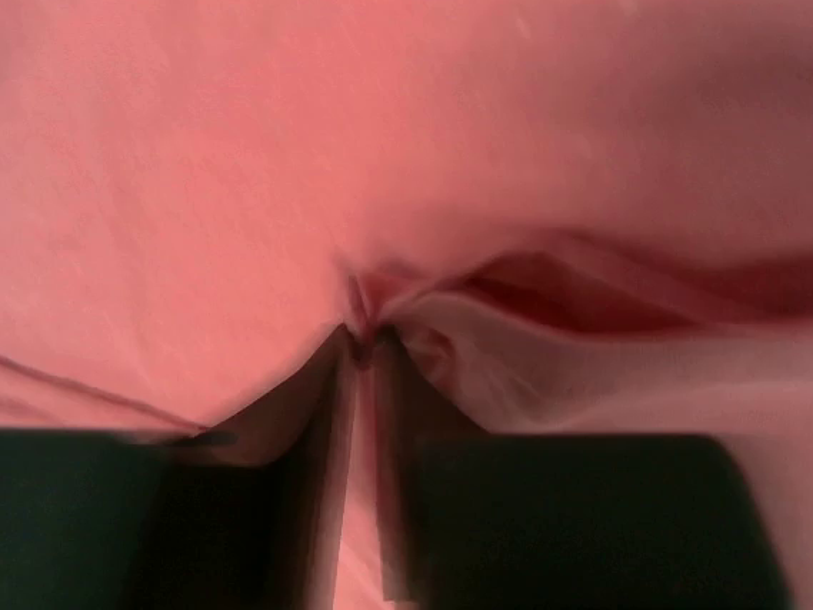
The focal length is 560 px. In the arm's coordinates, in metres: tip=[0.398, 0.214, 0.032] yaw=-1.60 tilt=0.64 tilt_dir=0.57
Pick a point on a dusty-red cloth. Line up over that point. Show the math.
Dusty-red cloth: at (196, 125)
Going straight down, the gripper lands at: (385, 317)
Error right in the picture ≈ -0.062 m
Error up in the picture ≈ 0.051 m
Picture right, in the arm's axes = (cos(yaw), sin(yaw)) = (cos(-1.60), sin(-1.60)) = (-0.029, -1.000)
Picture up, in the arm's axes = (-sin(yaw), cos(yaw)) = (1.000, -0.029)
Move = error right * picture right + error up * picture up = -0.062 * (-0.029, -1.000) + 0.051 * (1.000, -0.029) = (0.053, 0.061) m
Target = tip + move = (0.398, 0.214) + (0.053, 0.061) = (0.451, 0.275) m
Distance to move = sqrt(0.053^2 + 0.061^2) = 0.081 m
Lined up before moving (within 0.02 m)? 0.081 >= 0.02, so no
